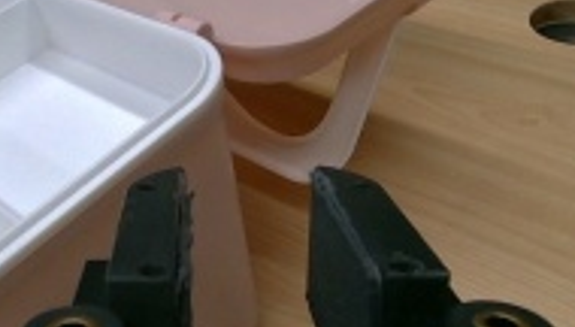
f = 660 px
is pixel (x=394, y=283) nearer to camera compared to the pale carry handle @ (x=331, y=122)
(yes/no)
yes
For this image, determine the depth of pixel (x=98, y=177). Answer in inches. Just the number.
6.2
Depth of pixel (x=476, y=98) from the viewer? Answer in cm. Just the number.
37.2
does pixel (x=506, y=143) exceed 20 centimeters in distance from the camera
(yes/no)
yes
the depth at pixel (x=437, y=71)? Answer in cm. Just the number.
39.4
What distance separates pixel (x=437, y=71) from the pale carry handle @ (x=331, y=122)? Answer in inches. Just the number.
5.7
